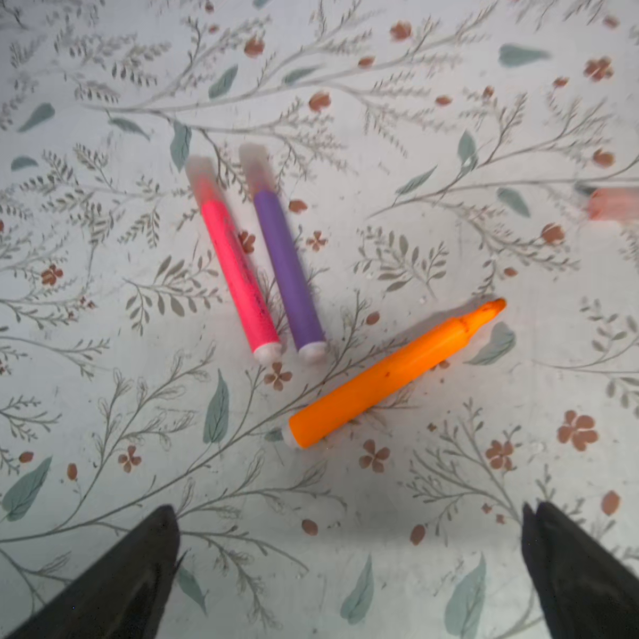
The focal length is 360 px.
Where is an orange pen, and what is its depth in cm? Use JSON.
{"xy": [394, 373], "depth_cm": 16.8}
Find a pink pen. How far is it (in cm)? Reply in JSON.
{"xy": [236, 265], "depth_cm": 19.5}
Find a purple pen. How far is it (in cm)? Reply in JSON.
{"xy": [286, 265], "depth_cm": 19.4}
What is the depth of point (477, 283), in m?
0.188
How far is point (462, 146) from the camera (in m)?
0.214
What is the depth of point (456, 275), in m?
0.191
